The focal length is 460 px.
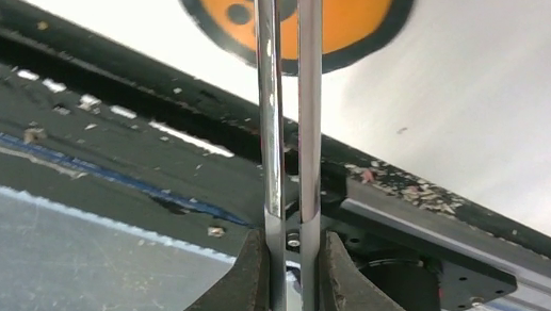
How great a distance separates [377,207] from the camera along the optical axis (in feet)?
0.975

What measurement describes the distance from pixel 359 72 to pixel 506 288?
24.0 cm

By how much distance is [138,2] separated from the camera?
195mm

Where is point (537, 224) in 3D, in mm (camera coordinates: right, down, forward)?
(173, 45, 289)

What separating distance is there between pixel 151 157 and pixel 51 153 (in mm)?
60

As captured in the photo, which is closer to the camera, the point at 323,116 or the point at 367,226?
the point at 323,116

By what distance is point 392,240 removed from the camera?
0.306 m

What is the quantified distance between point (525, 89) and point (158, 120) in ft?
0.598

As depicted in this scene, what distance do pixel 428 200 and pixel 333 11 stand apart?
0.557ft

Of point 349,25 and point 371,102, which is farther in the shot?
point 371,102

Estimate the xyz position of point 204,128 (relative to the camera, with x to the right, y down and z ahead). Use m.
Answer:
(-0.039, -0.015, 0.259)

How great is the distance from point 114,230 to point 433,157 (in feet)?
0.763

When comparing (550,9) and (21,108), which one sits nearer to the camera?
(550,9)

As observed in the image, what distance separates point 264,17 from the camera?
0.423 ft

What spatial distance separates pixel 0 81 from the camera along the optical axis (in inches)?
9.40

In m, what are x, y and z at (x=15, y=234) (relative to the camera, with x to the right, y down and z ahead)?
(-0.200, 0.062, 0.363)

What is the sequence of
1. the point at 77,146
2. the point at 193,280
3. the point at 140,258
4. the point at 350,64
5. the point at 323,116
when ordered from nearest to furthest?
1. the point at 350,64
2. the point at 323,116
3. the point at 77,146
4. the point at 140,258
5. the point at 193,280

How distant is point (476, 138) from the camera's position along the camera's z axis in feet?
0.768

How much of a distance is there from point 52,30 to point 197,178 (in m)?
0.110

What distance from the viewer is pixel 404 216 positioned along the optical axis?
0.999 feet

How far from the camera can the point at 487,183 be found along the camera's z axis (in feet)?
0.859

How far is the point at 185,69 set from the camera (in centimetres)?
22.1

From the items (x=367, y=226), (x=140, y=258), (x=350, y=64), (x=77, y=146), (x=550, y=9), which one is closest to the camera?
(x=550, y=9)
